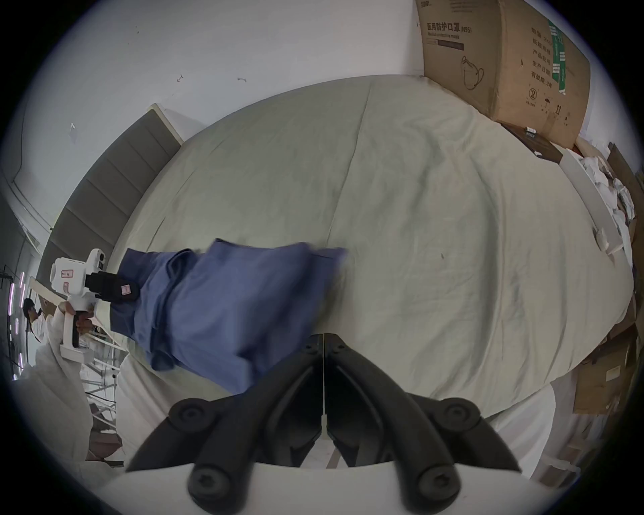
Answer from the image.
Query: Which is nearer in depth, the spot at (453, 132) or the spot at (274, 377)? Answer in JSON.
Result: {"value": "spot at (274, 377)"}
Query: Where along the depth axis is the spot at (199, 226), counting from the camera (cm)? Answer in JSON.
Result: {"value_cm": 31.5}
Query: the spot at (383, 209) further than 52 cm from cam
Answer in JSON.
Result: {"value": false}
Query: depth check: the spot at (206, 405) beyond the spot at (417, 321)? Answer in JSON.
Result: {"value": false}
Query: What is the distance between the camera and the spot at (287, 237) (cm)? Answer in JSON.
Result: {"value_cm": 24.0}
